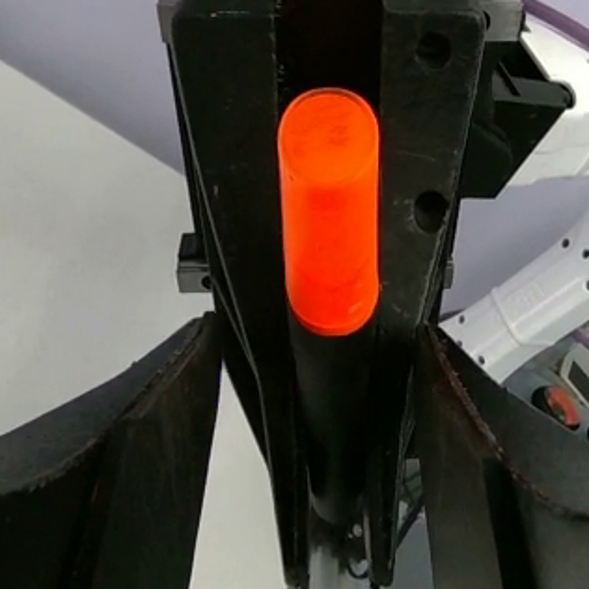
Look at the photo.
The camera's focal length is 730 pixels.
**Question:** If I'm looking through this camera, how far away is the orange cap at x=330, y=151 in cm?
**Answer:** Somewhere near 10.9cm.

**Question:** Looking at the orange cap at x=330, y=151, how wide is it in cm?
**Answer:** 1.5cm, roughly.

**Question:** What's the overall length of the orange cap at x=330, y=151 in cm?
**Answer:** Probably 4.1cm.

